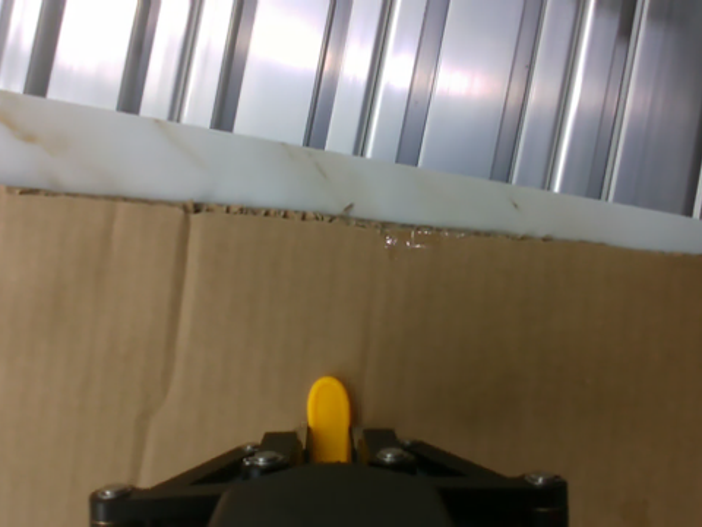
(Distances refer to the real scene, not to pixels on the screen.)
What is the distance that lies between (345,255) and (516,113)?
0.307ft

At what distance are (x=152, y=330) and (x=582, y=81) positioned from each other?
0.205 metres

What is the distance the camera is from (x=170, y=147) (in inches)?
10.75

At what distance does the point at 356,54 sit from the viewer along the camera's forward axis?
0.909ft

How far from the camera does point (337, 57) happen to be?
0.277 m

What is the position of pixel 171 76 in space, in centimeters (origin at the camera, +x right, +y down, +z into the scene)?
(-7.5, -7.8, 27.6)

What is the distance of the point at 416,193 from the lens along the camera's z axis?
27.4 centimetres

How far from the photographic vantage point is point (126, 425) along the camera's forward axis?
10.46 inches

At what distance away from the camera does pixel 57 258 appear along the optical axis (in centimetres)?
26.5

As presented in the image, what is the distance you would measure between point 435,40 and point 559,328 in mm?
130

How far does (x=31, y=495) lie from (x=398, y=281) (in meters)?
0.170

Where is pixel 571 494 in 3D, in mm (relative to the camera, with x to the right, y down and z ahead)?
(87, 92, 266)

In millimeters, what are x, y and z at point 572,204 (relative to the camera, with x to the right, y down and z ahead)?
(92, -24, 275)

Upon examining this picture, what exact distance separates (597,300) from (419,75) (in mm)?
118

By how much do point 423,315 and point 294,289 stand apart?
53mm

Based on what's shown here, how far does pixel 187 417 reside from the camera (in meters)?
0.266

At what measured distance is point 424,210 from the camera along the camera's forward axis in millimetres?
274

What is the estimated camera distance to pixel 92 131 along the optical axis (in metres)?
0.273
